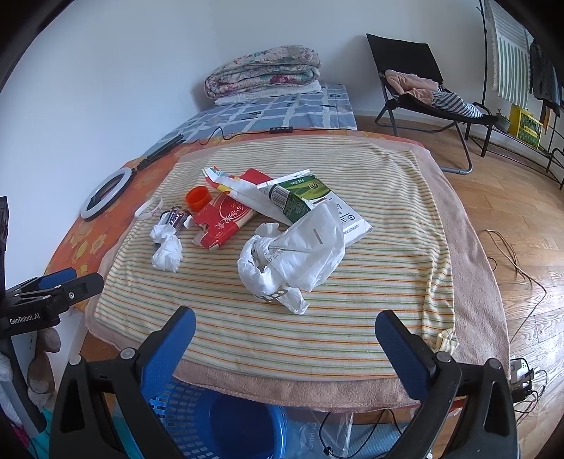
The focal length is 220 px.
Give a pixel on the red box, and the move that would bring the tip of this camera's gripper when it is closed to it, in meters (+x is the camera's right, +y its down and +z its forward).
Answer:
(220, 220), offset (-0.093, -0.073, 0.178)

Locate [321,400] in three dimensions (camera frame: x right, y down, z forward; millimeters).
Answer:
(36, 147, 166)

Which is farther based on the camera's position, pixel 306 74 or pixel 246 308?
pixel 306 74

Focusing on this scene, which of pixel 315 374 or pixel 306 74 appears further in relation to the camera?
pixel 306 74

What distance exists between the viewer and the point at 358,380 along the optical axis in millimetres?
171

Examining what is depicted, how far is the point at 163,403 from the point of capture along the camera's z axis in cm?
27.4

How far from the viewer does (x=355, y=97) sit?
1.43 meters

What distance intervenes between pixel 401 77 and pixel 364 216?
124.4 centimetres

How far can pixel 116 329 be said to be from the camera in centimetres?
23.2

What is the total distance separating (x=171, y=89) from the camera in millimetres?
938

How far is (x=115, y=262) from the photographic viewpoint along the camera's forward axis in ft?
1.01

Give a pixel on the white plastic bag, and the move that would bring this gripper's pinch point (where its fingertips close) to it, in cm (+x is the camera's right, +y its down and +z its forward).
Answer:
(300,257), offset (1.5, -2.5, 8.7)

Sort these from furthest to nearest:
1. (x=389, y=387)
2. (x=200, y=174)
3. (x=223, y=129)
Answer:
1. (x=223, y=129)
2. (x=200, y=174)
3. (x=389, y=387)

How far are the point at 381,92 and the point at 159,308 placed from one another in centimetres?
196.4

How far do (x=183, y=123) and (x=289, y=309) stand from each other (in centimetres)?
137.6

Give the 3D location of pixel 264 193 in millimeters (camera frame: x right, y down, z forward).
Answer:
(-26, -72, 292)

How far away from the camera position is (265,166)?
1.380ft

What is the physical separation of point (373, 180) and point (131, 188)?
677 millimetres

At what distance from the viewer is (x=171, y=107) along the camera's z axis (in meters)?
0.99
